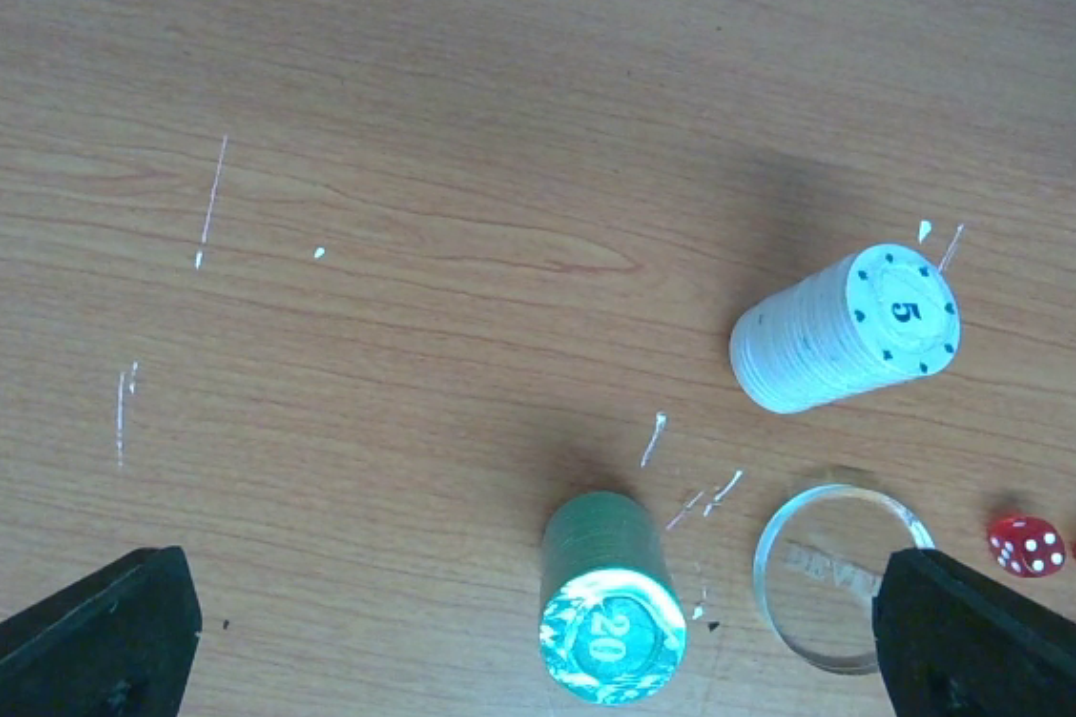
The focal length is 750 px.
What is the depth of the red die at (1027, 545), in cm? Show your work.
Actual span ≈ 1.9 cm
Endpoints: (1027, 517), (1027, 576)
Span in the image = 576 - 517 = 59 px
Depth = focal length × actual span / span in the image = 750 × 1.9 / 59 = 24.2 cm
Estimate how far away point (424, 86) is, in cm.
25.8
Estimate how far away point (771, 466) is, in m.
0.26
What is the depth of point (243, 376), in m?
0.25
